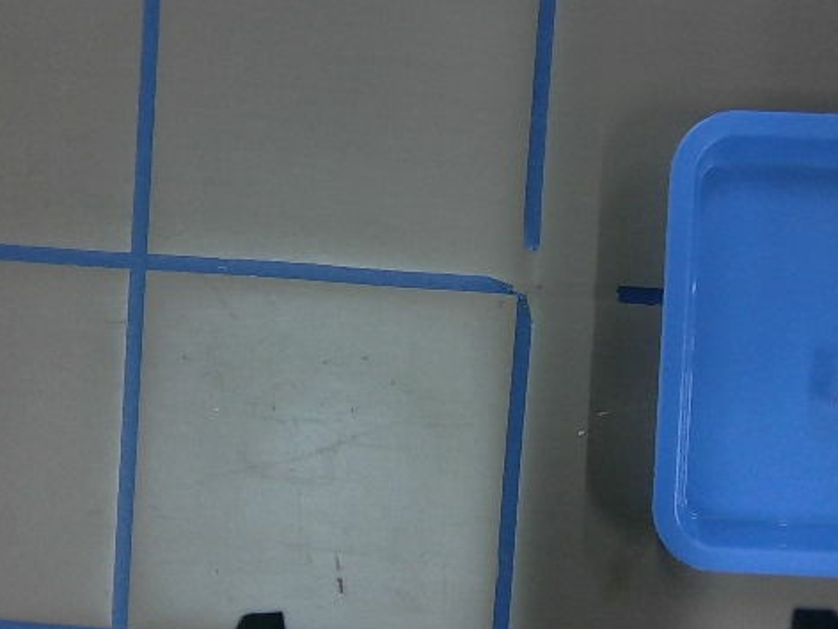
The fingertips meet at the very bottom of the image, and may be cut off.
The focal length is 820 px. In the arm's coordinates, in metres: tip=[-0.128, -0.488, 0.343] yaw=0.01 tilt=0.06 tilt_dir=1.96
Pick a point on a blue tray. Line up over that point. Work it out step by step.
Blue tray: pixel (831, 240)
Spot straight below the gripper: (512, 391)
Offset right in the picture ≈ 0.193 m
Offset up in the picture ≈ 0.091 m
Picture right, in the arm's axes = (cos(yaw), sin(yaw)) = (cos(0.01), sin(0.01)) = (1.000, 0.010)
Picture up, in the arm's axes = (-sin(yaw), cos(yaw)) = (-0.010, 1.000)
Move = offset right × picture right + offset up × picture up = 0.193 × (1.000, 0.010) + 0.091 × (-0.010, 1.000) = (0.192, 0.093) m
Target = tip + move = (-0.128, -0.488) + (0.192, 0.093) = (0.064, -0.395) m
Length of the move = √(0.192² + 0.093²) = 0.213 m
Lined up already (within 0.02 m)? 0.213 ≥ 0.02, so no
